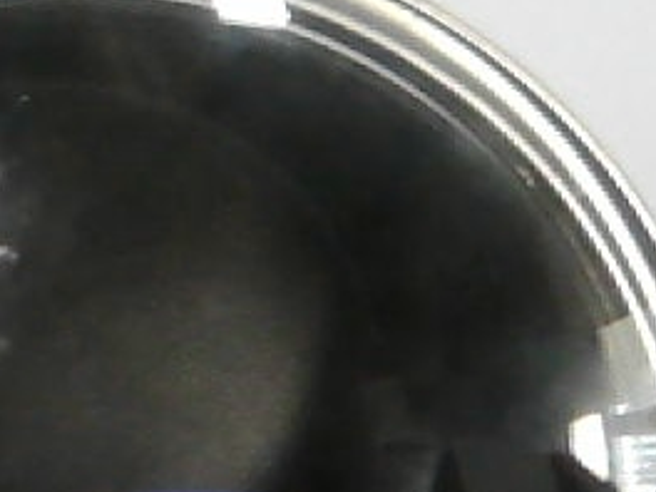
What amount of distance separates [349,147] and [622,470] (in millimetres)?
67

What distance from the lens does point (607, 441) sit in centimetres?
19.9

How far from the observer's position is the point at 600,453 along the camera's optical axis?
0.199 meters

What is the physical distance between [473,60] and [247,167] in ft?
0.151

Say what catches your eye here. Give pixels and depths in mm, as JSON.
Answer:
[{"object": "lid", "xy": [103, 212], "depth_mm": 217}]

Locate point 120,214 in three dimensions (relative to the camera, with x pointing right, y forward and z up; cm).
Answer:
(-3.7, 21.8, 0.6)

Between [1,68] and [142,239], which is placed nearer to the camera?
[1,68]

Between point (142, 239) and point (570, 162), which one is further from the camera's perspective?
point (142, 239)

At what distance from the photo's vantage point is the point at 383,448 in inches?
8.75

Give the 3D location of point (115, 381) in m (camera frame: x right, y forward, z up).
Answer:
(-0.039, 0.222, -0.025)

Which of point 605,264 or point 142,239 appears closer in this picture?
point 605,264

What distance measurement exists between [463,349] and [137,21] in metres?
0.077

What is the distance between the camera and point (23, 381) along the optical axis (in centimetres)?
21.5

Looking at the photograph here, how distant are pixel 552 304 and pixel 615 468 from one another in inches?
1.05

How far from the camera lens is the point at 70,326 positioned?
21.8 centimetres

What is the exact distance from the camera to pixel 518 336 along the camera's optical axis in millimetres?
205

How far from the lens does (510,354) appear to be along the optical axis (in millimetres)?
207

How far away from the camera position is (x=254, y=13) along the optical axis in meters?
0.192
